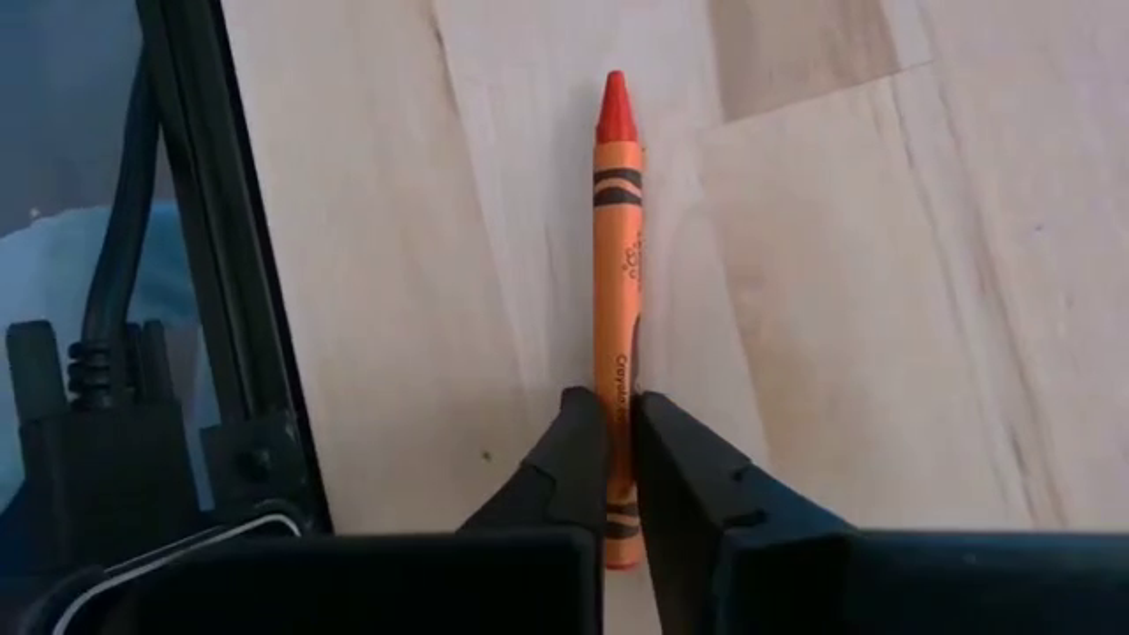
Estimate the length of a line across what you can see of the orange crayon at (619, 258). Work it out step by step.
Real size: about 7.7 cm
Edge pixels: (619, 71), (619, 568)
Apparent size = 568 - 71 = 497 px
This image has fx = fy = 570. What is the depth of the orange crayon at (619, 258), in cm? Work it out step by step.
Distance = focal length * real size / apparent size = 570 * 7.7 / 497 = 8.8 cm
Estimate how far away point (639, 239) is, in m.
0.087
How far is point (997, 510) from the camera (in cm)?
8.0
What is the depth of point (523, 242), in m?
0.093
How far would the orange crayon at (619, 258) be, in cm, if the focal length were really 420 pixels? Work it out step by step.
Distance = focal length * real size / apparent size = 420 * 7.7 / 497 = 6.5 cm
